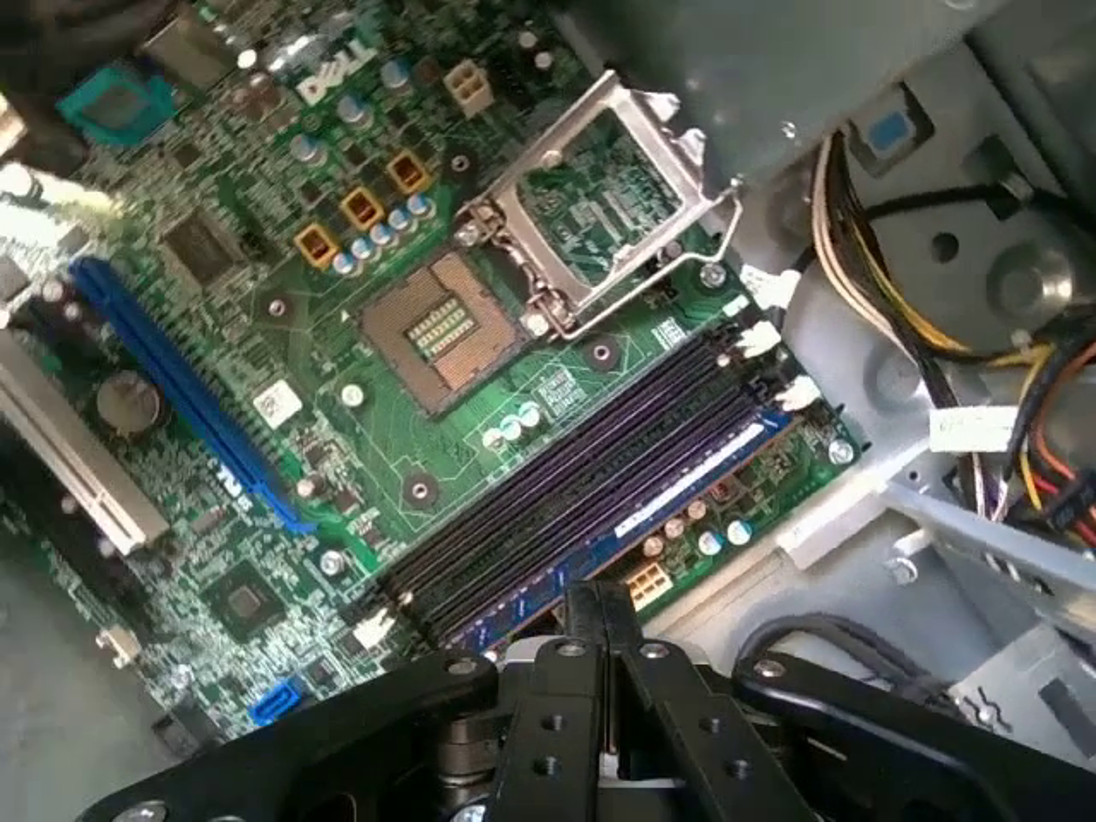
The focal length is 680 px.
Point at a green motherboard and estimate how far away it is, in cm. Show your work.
Position in the image: (276, 226)
Opposite edges: (147, 494), (570, 50)
Size in the image = sqrt((570 - 147)^2 + (494 - 50)^2) = 613 px
Real size ≈ 20.1 cm
Depth = focal length * real size / size in the image = 680 * 20.1 / 613 = 22.3 cm
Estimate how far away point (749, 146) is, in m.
0.171
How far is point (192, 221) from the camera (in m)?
0.214
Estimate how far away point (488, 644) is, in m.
0.205
